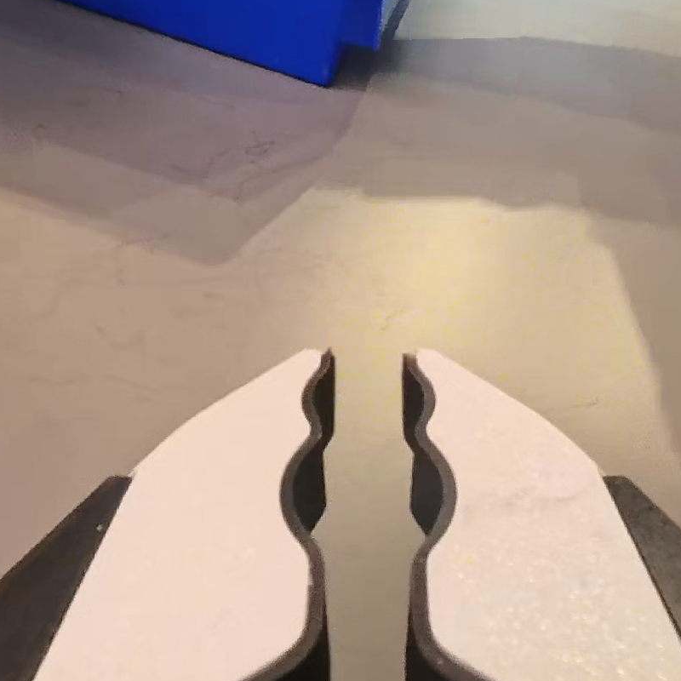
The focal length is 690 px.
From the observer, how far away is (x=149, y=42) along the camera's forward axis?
1.088ft

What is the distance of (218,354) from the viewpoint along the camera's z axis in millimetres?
228

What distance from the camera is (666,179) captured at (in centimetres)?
33.3

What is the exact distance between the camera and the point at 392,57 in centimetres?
35.9

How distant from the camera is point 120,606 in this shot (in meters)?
0.073
